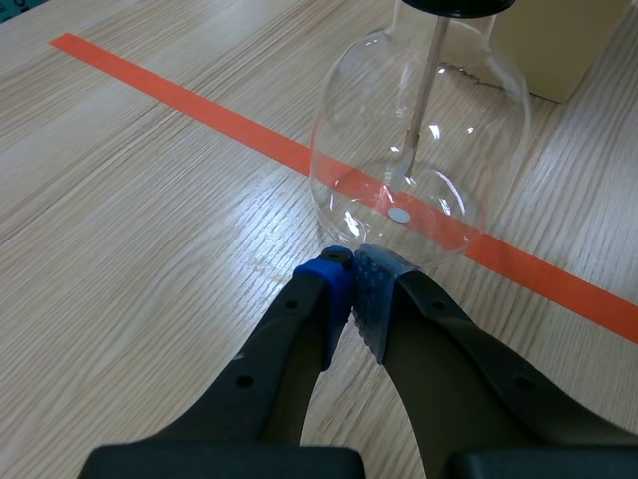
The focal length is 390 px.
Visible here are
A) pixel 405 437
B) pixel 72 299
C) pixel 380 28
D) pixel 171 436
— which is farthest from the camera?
pixel 380 28

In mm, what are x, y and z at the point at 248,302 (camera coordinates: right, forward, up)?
(-36, 189, -27)

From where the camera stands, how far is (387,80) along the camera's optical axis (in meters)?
0.28

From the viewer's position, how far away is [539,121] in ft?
0.84

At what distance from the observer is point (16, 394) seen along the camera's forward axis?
0.17 metres

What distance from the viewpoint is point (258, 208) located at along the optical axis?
22.0cm

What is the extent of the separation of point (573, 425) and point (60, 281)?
219 mm

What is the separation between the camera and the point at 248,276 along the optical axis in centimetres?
19.7

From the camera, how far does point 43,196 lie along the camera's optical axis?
0.745ft

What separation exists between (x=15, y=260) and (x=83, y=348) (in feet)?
0.23

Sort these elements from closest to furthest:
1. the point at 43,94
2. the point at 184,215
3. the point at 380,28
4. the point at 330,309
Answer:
the point at 330,309, the point at 184,215, the point at 43,94, the point at 380,28

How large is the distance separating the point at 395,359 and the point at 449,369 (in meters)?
0.03

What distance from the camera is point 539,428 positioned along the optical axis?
6.5 centimetres

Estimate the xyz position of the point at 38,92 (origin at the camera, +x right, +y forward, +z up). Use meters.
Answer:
(-0.205, 0.280, 0.112)

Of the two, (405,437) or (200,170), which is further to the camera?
(200,170)

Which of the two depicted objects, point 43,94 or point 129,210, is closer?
point 129,210

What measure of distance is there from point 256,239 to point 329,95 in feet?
0.41

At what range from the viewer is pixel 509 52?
0.26 meters

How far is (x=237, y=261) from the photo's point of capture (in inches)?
7.92

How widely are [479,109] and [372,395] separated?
7.98 inches

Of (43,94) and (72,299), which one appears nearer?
(72,299)

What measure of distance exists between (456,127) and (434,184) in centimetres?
5.3

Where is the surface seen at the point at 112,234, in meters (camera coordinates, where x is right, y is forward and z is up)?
(-0.114, 0.212, 0.007)
